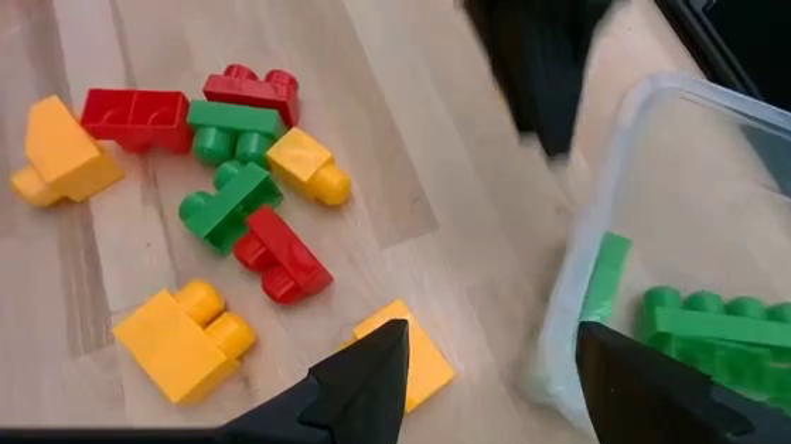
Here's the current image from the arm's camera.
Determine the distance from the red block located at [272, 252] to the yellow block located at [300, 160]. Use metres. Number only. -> 0.07
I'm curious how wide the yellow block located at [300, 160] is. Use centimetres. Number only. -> 4
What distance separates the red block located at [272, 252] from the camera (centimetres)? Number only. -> 30
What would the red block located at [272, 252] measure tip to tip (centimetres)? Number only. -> 6
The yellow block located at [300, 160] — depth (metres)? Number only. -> 0.33
